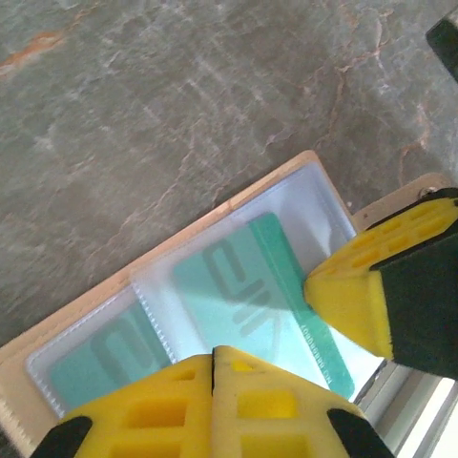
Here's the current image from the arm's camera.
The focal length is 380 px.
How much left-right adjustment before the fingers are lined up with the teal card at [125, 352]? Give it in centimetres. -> Left: 3.0 cm.
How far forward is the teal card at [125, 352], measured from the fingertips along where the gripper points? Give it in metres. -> Roughly 0.019 m.
